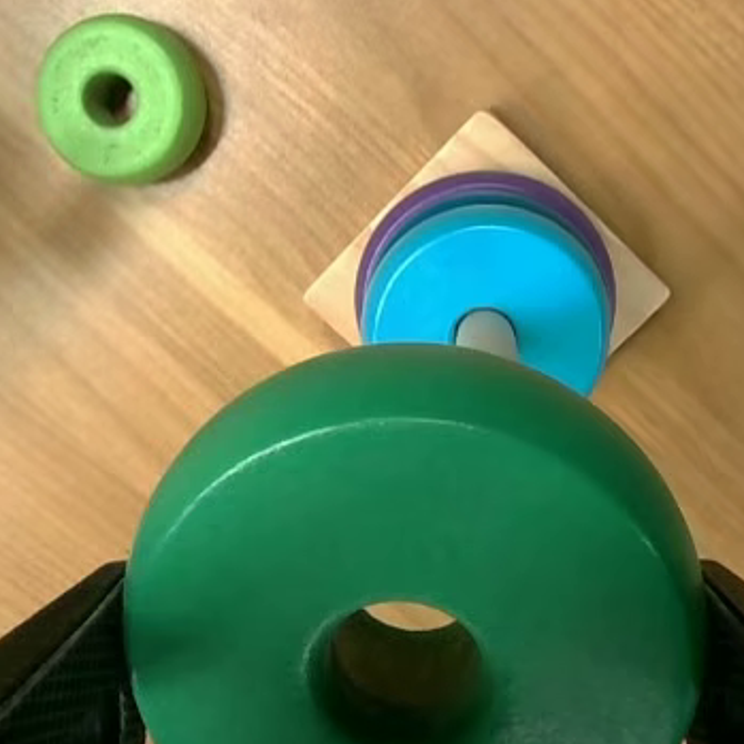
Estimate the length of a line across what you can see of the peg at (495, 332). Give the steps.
Physical size: about 1.5 cm
Edge pixels: (459, 322), (516, 339)
Apparent size = sqrt((516 - 459)^2 + (339 - 322)^2) = 59 px
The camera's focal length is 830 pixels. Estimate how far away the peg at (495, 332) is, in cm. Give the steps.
Depth = focal length * physical size / apparent size = 830 * 1.5 / 59 = 21.1 cm
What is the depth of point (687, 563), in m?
0.084
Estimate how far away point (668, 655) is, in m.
0.082
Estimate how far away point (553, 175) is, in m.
0.253
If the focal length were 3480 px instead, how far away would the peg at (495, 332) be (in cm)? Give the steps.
Depth = focal length * physical size / apparent size = 3480 * 1.5 / 59 = 88.5 cm
